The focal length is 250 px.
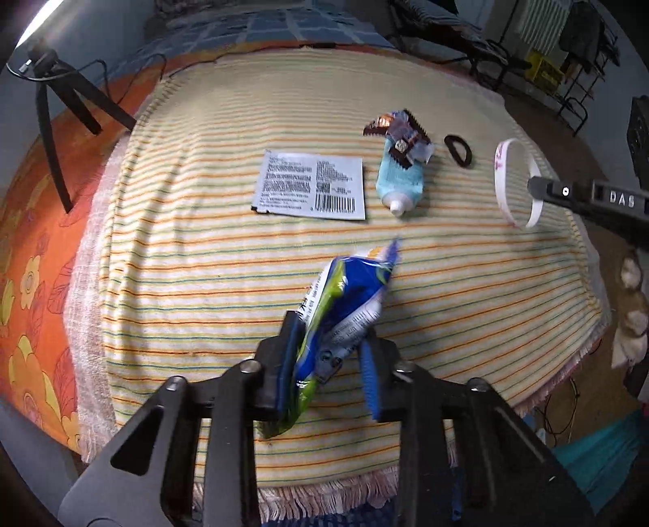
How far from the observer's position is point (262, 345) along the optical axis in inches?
3.61

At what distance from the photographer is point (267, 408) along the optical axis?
0.06m

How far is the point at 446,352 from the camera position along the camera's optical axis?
13.8cm

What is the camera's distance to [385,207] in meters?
0.18

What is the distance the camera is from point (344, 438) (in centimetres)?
11.2

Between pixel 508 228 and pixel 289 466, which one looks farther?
pixel 508 228

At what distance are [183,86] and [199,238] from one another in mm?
247

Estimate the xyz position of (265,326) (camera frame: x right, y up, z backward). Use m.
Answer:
(-0.034, -0.039, -0.134)

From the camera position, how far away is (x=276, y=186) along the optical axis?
0.17 m

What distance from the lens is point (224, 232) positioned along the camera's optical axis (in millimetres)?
154

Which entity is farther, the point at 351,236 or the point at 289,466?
the point at 351,236

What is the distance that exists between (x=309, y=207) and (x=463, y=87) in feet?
1.35

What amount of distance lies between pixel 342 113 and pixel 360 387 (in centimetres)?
23.6

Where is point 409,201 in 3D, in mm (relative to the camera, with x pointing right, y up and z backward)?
(57, 38, -163)

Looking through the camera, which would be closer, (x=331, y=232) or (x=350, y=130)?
(x=331, y=232)

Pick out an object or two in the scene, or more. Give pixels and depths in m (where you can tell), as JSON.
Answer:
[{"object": "flat grey sachet", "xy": [310, 185], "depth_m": 0.176}, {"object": "striped towel", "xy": [203, 284], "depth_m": 0.138}, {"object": "black hair tie", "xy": [458, 150]}, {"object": "brown candy wrapper", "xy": [400, 134], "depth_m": 0.165}, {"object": "white band", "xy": [515, 183]}, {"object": "pale blue tube", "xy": [400, 178], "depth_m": 0.171}]

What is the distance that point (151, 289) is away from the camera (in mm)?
130

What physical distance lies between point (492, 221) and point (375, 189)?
11.5 cm
